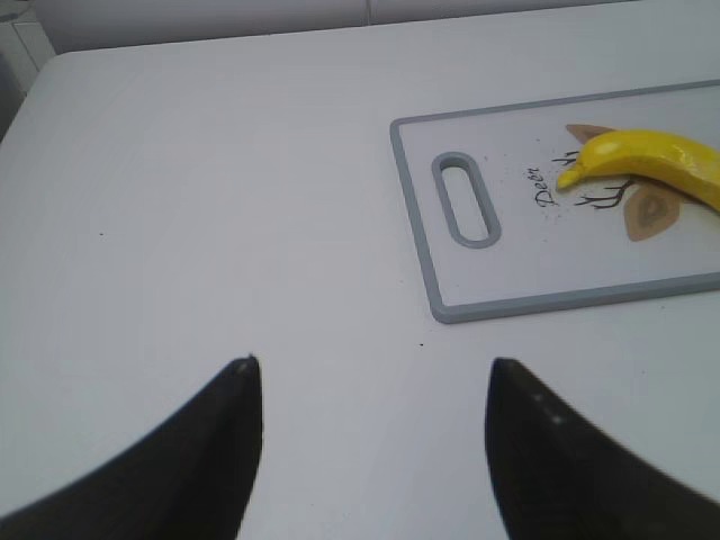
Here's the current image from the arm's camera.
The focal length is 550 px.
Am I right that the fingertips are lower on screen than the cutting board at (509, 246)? yes
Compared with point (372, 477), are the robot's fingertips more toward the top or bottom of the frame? top
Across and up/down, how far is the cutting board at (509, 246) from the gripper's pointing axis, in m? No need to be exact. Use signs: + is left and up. -0.11, -0.07
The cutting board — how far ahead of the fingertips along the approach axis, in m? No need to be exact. 0.30
